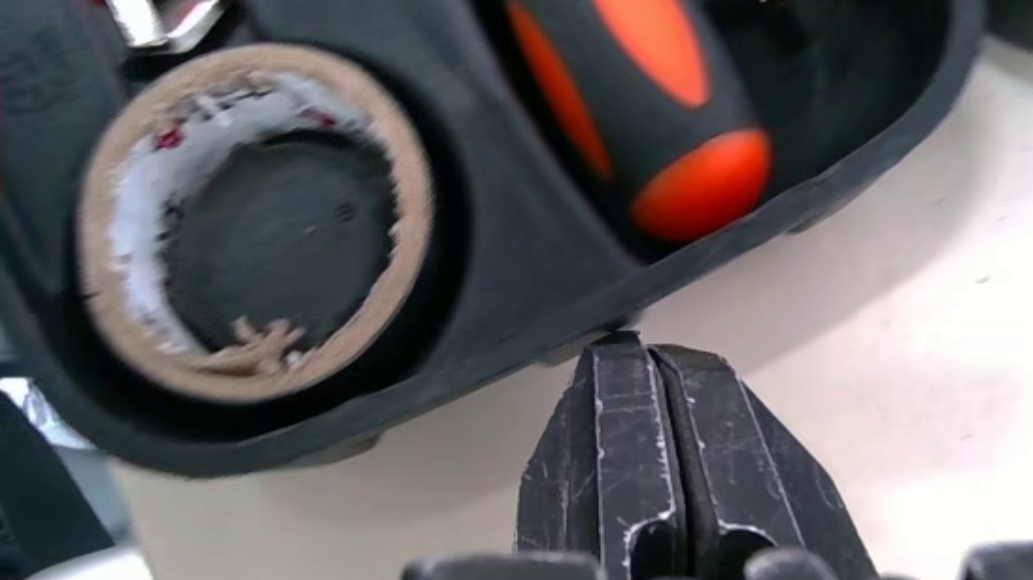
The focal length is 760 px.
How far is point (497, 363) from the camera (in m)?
0.098
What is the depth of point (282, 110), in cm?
12.1
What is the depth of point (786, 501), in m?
0.066
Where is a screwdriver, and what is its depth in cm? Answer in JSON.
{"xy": [635, 74], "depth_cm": 10.8}
